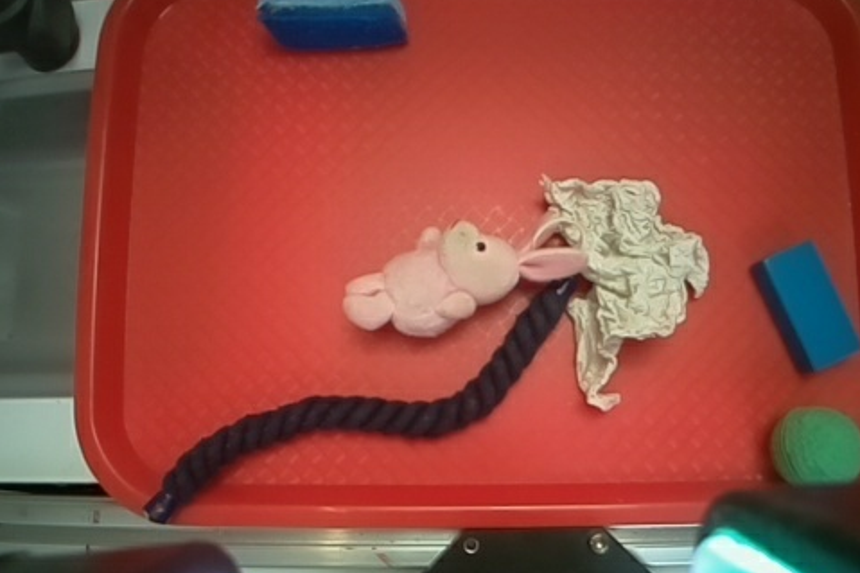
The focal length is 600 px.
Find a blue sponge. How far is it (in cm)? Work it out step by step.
Location: (331, 18)
Opposite edges: (261, 20), (405, 16)
Size in the image = √((405 − 261)² + (20 − 16)²) = 144 px
Physical size ≈ 7.0 cm
Distance from the camera = focal length × physical size ÷ size in the image = 600 × 7.0 ÷ 144 = 29.2 cm
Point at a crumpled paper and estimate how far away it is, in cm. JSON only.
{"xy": [627, 270], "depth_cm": 26.6}
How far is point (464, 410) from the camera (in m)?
0.278
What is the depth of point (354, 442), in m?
0.289
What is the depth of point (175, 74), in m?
0.301
